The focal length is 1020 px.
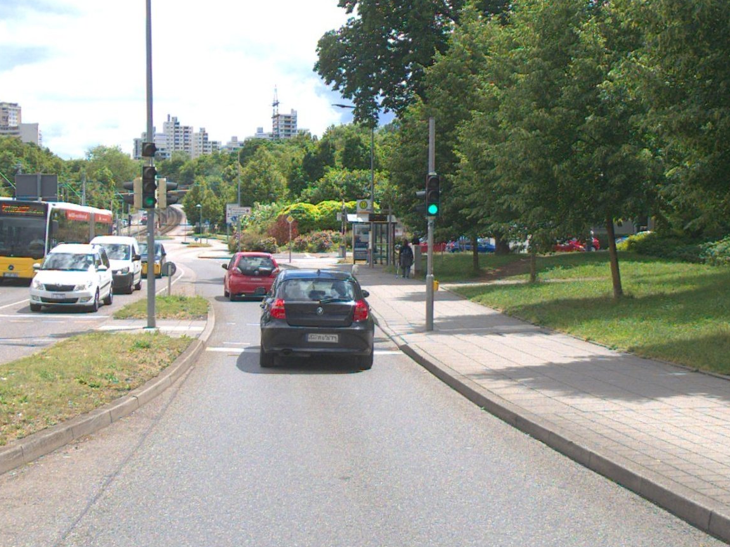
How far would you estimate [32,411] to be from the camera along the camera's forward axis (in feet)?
30.6

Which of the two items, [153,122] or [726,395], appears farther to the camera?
[153,122]

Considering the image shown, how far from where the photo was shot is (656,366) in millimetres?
14080

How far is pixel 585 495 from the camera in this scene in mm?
7226

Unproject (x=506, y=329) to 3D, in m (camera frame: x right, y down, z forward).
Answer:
(2.90, 1.09, 21.11)

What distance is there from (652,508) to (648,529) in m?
0.61

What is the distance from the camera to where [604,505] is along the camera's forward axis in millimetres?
6910

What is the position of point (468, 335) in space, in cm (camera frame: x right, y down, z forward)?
(203, 117, 2020)

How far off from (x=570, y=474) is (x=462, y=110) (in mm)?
33609

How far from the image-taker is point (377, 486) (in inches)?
289

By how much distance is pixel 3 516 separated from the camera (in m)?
6.28

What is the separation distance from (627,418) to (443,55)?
4303 centimetres

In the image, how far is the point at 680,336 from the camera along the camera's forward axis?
54.4ft

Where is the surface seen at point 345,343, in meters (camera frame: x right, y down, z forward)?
(-0.27, 0.92, 14.06)

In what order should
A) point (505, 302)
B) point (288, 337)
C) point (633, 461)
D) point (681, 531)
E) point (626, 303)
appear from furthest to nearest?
point (505, 302), point (626, 303), point (288, 337), point (633, 461), point (681, 531)

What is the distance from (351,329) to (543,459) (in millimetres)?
6142

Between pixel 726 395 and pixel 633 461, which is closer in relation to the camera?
pixel 633 461

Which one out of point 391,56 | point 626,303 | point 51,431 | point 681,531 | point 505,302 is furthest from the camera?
point 391,56

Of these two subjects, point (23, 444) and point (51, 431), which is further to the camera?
point (51, 431)

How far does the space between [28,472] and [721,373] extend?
8792 mm

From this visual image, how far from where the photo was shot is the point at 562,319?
68.5ft

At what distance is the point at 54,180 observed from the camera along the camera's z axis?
185ft

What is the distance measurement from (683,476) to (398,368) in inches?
338
